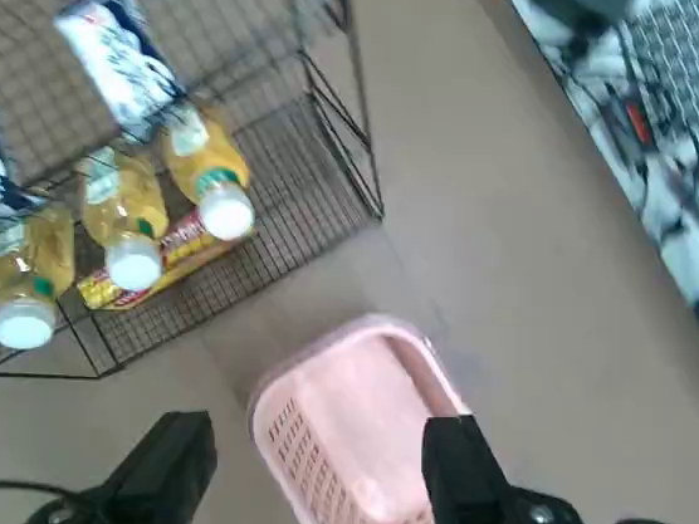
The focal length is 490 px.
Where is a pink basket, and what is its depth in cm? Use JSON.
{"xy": [338, 417], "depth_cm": 63.6}
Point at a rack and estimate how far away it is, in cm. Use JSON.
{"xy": [240, 33], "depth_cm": 64.6}
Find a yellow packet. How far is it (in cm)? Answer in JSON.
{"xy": [187, 246], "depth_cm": 55.7}
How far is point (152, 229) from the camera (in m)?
0.422
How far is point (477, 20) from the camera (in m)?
0.655
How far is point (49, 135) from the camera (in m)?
0.634
